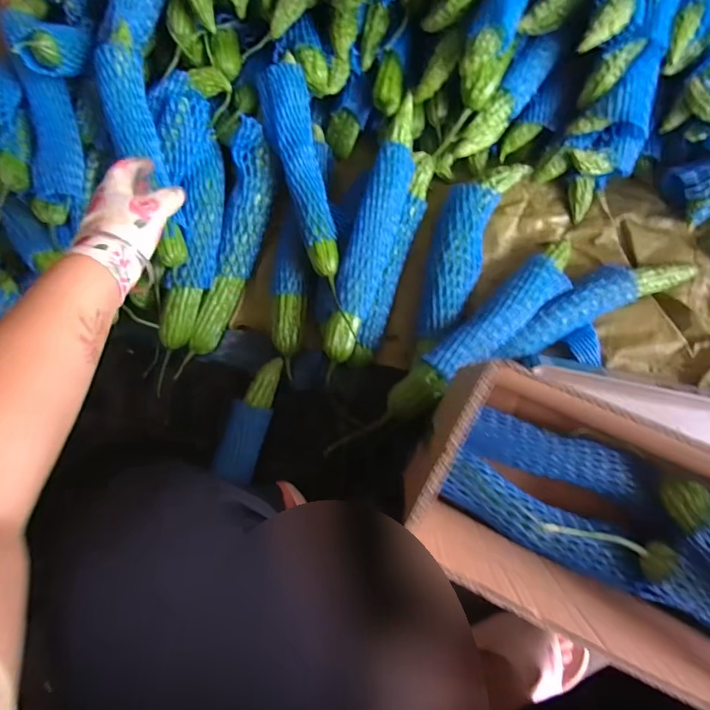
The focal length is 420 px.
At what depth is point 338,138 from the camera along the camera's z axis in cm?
63.8

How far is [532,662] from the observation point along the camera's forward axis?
0.52 metres

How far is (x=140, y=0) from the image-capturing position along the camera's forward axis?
1.808 ft

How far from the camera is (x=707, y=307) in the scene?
60.5cm

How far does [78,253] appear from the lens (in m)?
0.32

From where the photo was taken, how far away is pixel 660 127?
55.5 cm

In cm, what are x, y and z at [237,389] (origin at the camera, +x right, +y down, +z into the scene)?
(-19.0, 5.6, 68.4)

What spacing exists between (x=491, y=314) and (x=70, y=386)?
46.6 cm

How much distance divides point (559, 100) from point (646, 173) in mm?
174

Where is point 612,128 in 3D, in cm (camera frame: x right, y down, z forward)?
(34.0, -29.9, 55.9)

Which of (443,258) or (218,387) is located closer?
(443,258)

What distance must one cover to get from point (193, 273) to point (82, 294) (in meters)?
0.30

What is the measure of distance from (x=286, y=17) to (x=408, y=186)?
0.849 feet

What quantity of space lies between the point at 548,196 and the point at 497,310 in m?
0.23

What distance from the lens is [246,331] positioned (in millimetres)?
663

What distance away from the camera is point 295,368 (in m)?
0.63

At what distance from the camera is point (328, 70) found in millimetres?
571

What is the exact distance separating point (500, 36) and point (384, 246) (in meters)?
0.27

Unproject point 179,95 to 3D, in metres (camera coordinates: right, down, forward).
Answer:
(-0.229, -0.338, 0.550)

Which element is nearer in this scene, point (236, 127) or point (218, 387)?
point (236, 127)

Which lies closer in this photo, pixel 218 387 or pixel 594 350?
pixel 594 350
